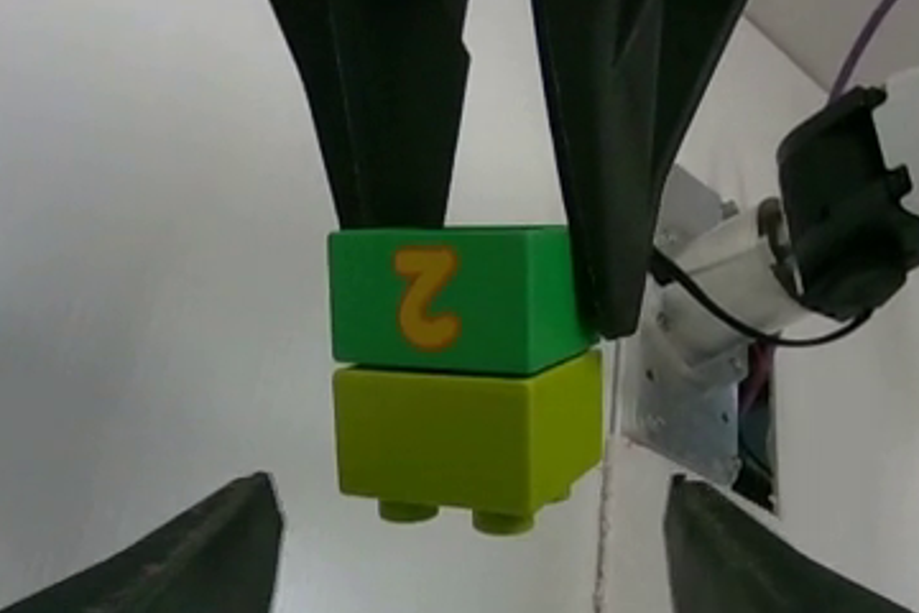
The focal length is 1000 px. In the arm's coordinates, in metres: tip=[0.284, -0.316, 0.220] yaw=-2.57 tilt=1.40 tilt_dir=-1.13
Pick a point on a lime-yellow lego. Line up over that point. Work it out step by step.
Lime-yellow lego: pixel (465, 443)
Going straight down, the gripper lands at: (467, 503)
Offset right in the picture ≈ -0.005 m
Offset up in the picture ≈ 0.005 m
Picture right, in the arm's axes = (cos(yaw), sin(yaw)) = (cos(-2.57), sin(-2.57)) = (-0.841, -0.541)
Picture up, in the arm's axes = (-sin(yaw), cos(yaw)) = (0.541, -0.841)
Move = offset right · picture right + offset up · picture up = -0.005 · (-0.841, -0.541) + 0.005 · (0.541, -0.841) = (0.007, -0.001) m
Target = tip + move = (0.284, -0.316) + (0.007, -0.001) = (0.291, -0.317) m
Distance to move = √(0.007² + (-0.001)²) = 0.007 m
Lined up to begin with (within 0.02 m)? 0.007 < 0.02, so yes
